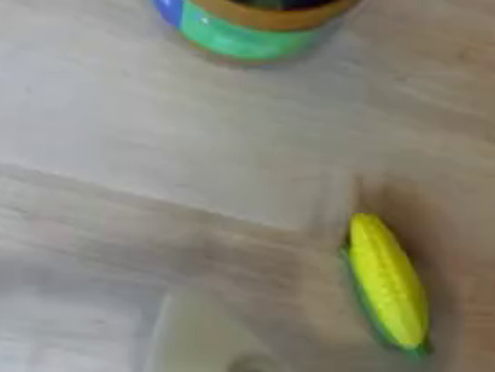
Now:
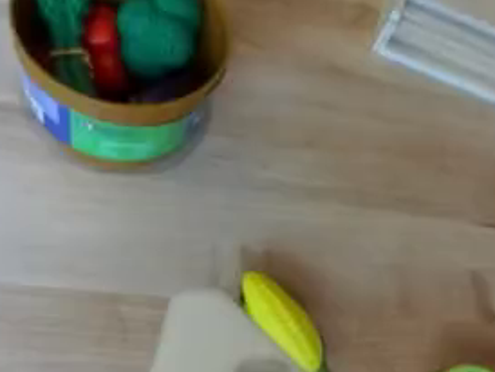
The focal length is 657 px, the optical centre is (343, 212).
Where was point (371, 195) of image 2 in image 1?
out of view
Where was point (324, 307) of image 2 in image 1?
[437, 265]
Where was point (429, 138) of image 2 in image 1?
out of view
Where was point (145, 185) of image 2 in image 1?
[256, 82]
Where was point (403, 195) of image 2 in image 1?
out of view
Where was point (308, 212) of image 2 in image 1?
[440, 144]
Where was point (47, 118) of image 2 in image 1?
out of view
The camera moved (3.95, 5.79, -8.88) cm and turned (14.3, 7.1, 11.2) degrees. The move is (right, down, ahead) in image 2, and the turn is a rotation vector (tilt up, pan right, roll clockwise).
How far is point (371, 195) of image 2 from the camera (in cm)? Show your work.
In image 1: out of view, so can't triangulate
Estimated depth ≈ 55.5 cm
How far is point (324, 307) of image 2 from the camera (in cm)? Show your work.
In image 1: (437, 265)
Lens distortion: small
Corrected for the turn = (437, 265) rotated by (-14.3, -7.1, -11.2) degrees = (383, 422)
Disparity in y = 422 - 307 = 115 px
Pixels from centre = 422 - 212 = 210 px
Depth = (focal length × move down - pixels from centre × move ahead) / disparity = (657 × 5.79 - 210 × (-8.88)) / 115 = (3804.03 - (-1864.8)) / 115 = 5668.83 / 115 = 49.3 cm
